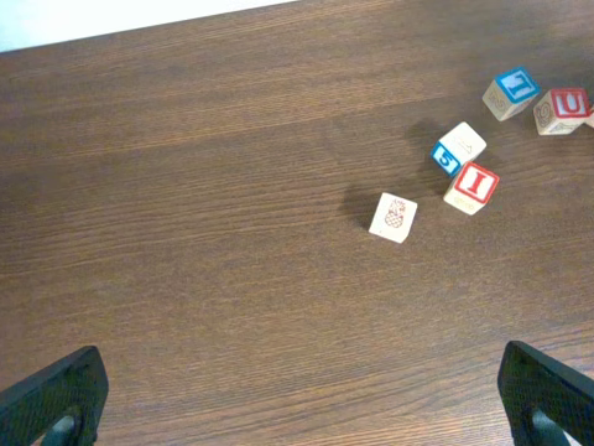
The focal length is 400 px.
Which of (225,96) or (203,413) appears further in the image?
(225,96)

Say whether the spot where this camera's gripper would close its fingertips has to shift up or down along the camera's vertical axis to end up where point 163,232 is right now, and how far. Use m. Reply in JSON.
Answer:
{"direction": "up", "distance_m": 0.025}

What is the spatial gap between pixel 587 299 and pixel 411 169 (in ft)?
0.610

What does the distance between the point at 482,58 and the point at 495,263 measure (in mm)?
212

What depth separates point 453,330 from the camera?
334mm

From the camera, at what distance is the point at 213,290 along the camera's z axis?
35.6cm

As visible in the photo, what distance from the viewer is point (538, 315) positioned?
33.2cm

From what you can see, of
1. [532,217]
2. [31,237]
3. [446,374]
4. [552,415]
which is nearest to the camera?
[552,415]

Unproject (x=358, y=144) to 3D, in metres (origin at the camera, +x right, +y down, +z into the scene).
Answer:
(0.059, -0.076, 0.387)

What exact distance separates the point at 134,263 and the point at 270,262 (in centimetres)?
12.5

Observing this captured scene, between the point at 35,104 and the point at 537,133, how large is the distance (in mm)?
509

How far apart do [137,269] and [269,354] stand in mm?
142

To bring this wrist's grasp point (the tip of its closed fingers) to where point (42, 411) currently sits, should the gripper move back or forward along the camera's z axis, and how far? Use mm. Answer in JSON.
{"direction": "back", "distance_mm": 22}

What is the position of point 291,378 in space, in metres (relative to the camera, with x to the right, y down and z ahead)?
(-0.004, 0.128, 0.332)

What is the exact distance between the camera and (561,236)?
1.147 ft

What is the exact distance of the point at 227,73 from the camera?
0.419m

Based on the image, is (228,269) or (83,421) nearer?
(83,421)

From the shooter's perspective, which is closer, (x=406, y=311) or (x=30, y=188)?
(x=406, y=311)

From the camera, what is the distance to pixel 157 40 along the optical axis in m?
0.437

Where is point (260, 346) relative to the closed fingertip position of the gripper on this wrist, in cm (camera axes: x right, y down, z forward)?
(-3.2, 7.0, 24.5)

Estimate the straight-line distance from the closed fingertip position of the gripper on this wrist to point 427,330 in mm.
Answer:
269

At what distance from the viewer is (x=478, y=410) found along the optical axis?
31.5cm

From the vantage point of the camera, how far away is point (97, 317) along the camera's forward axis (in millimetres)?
357

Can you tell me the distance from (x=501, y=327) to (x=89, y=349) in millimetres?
331

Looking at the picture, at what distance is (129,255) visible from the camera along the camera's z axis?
1.216 feet

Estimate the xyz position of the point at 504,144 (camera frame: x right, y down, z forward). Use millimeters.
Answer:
(198, -75, 378)

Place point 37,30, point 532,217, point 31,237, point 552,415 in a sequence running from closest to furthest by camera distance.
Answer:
1. point 552,415
2. point 532,217
3. point 31,237
4. point 37,30
